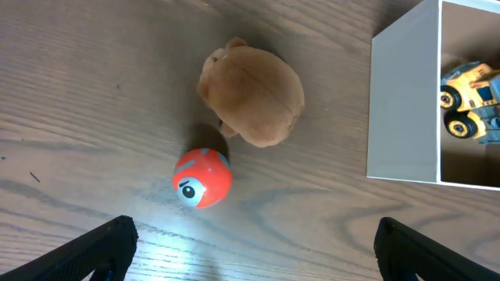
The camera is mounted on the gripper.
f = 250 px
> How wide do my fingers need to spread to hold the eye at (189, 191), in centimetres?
I'd put it at 2.5 cm.
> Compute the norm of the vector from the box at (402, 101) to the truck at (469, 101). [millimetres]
roughly 105 mm
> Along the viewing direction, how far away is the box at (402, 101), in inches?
Its depth is about 10.7 in.
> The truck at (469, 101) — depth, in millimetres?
302 mm or so.
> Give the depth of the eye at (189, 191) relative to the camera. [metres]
0.230 m.
